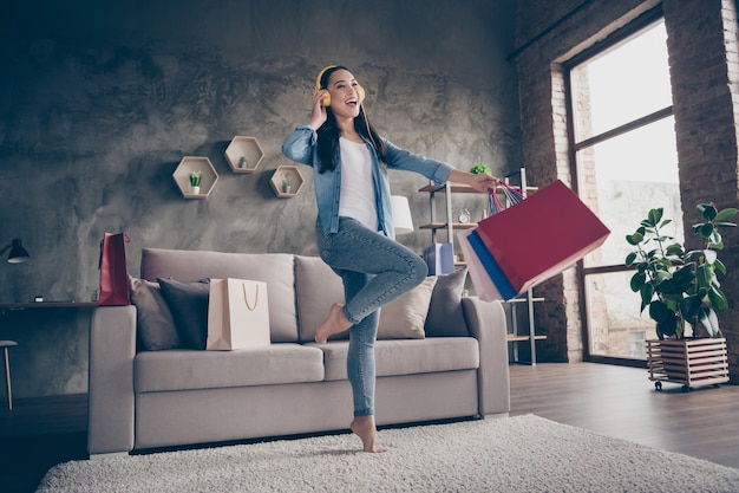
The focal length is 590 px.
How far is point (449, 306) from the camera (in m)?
2.992
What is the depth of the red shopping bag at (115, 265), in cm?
236.5
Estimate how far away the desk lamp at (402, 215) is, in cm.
464.1
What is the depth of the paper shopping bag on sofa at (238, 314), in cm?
242.6
